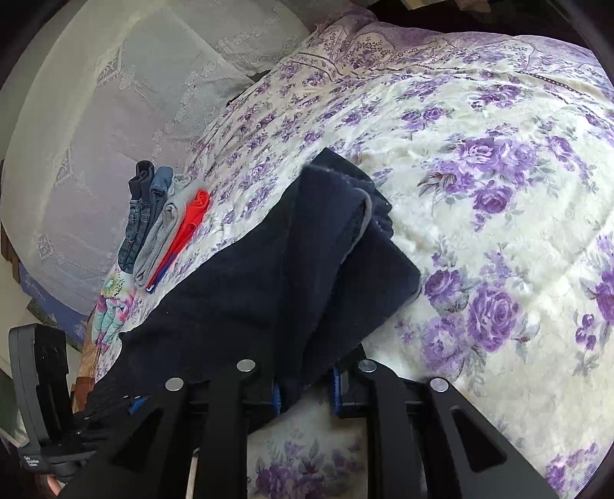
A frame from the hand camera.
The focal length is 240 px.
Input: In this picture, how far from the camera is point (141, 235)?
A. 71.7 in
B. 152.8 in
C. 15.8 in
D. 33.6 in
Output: C. 15.8 in
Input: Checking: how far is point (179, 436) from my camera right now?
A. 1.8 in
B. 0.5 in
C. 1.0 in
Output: A. 1.8 in
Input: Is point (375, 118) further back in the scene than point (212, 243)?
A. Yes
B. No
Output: B. No
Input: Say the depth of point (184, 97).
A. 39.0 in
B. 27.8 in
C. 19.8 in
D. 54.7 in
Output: C. 19.8 in
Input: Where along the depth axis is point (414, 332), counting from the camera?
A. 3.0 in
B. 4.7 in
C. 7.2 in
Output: A. 3.0 in
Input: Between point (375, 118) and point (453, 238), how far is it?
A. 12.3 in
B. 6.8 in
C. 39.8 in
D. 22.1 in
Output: B. 6.8 in
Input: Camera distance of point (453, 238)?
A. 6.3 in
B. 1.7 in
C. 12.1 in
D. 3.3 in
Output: D. 3.3 in
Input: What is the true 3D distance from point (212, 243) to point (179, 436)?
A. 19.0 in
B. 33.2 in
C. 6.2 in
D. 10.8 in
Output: D. 10.8 in
